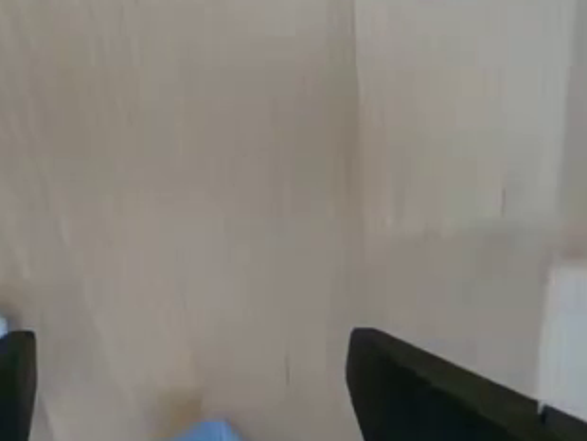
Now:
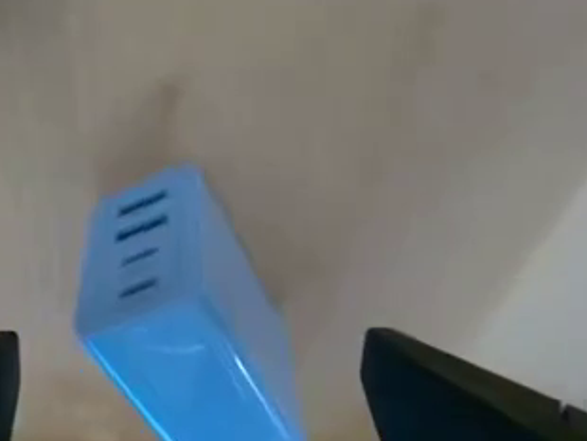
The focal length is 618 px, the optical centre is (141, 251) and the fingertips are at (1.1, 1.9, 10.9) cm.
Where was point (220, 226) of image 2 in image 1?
out of view
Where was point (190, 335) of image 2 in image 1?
out of view
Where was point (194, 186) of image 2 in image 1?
[222, 437]
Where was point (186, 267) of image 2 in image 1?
out of view
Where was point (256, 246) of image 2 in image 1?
out of view
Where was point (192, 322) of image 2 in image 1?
out of view
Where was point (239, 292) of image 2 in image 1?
out of view
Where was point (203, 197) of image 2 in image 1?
out of view
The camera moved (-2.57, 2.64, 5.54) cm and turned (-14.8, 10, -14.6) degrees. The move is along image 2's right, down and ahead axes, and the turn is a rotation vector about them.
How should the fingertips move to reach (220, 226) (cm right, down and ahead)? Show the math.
In image 1: out of view, so can't triangulate
Estimated depth: about 13.7 cm
Right of the camera = (x - centre x) * depth / focal length = (220 - 141) * 13.7 / 618 = 1.8 cm
Down from the camera = (y - centre y) * depth / focal length = (226 - 251) * 13.7 / 618 = -0.6 cm
From the fingertips = (right, down, depth) - fingertips = (1.8, -0.6, 13.7) - (1.1, 1.9, 10.9) = (0.7, -2.5, 2.8) cm
Would closing now pinch that exact spot? no
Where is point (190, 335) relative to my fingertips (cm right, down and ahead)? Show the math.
In image 1: out of view, so can't triangulate
Estimated depth: about 10.5 cm
Right of the camera = (x - centre x) * depth / focal length = (190 - 141) * 10.5 / 618 = 0.8 cm
Down from the camera = (y - centre y) * depth / focal length = (335 - 251) * 10.5 / 618 = 1.4 cm
From the fingertips = (right, down, depth) - fingertips = (0.8, 1.4, 10.5) - (1.1, 1.9, 10.9) = (-0.3, -0.5, -0.4) cm
Would closing now pinch that exact spot? yes
